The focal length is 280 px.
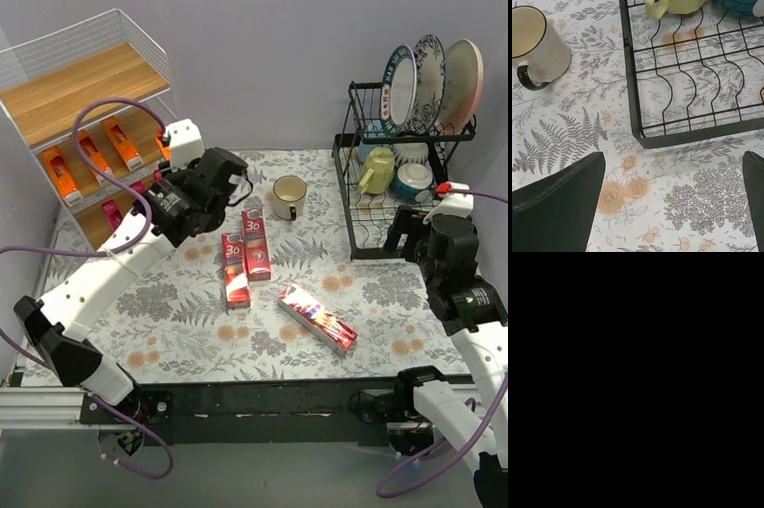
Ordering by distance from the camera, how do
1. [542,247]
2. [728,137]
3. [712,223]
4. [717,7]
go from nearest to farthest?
[542,247] → [712,223] → [728,137] → [717,7]

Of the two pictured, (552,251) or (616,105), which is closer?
(552,251)

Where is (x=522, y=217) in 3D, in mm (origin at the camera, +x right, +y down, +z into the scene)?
(-30, 24, 75)

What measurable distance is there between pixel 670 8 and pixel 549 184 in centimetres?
39.1

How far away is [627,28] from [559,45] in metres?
0.11

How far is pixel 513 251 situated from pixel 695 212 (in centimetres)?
32.2

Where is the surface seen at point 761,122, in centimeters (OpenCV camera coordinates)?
(15.3, -0.4, 32.4)

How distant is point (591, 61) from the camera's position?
47.6 cm

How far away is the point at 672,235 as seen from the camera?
361 millimetres

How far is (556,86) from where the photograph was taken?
47.5cm

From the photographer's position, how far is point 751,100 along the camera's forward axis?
387mm

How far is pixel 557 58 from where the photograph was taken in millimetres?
446

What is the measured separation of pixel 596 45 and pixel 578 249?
416mm

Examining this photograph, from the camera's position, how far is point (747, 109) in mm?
386

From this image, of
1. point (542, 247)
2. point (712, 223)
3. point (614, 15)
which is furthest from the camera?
point (614, 15)

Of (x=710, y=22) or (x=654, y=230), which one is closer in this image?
(x=654, y=230)

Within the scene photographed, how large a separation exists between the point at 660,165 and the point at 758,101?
6.76 inches

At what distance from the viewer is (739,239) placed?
0.34 m

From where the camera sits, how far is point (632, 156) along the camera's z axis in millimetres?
408

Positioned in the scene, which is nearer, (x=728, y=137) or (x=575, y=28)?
(x=728, y=137)

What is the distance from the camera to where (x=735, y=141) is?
1.248ft

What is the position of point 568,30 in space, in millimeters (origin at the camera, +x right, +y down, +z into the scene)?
(-123, -171, 507)

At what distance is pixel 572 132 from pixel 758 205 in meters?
0.36
